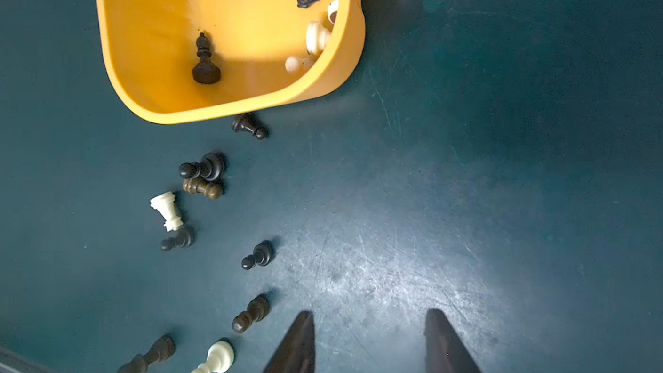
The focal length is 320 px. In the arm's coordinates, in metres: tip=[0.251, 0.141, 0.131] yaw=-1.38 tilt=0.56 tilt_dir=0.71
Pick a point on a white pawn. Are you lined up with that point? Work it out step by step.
White pawn: pixel (213, 363)
Where the gripper would land: (415, 235)
Error right in the picture ≈ -0.155 m
Error up in the picture ≈ -0.102 m
Picture right, in the arm's axes = (cos(yaw), sin(yaw)) = (cos(-1.38), sin(-1.38)) = (0.190, -0.982)
Picture up, in the arm's axes = (-sin(yaw), cos(yaw)) = (0.982, 0.190)
Move = error right · picture right + error up · picture up = -0.155 · (0.190, -0.982) + (-0.102) · (0.982, 0.190) = (-0.130, 0.133) m
Goal = tip + move = (0.251, 0.141) + (-0.130, 0.133) = (0.121, 0.274) m
Distance to move = √((-0.130)² + 0.133²) = 0.186 m
Lined up (within 0.02 m)? 0.186 ≥ 0.02, so no
